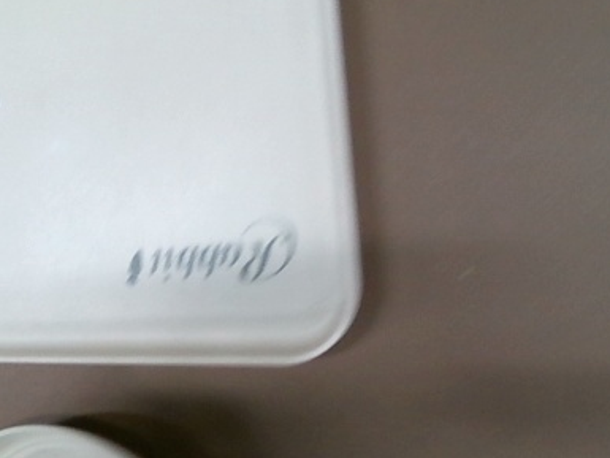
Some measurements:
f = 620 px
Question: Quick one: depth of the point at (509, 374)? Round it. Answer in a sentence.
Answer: From the lens, the point at (509, 374) is about 25 cm away.

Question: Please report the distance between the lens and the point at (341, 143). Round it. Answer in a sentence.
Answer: The estimated depth of the point at (341, 143) from the camera is 26 cm.

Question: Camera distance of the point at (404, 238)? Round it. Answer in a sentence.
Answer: The estimated depth of the point at (404, 238) from the camera is 26 cm.

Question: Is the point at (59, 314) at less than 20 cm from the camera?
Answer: No

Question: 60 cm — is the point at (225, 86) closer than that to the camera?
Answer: Yes

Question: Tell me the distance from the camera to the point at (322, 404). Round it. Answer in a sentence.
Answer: The camera is separated from the point at (322, 404) by 27 cm.

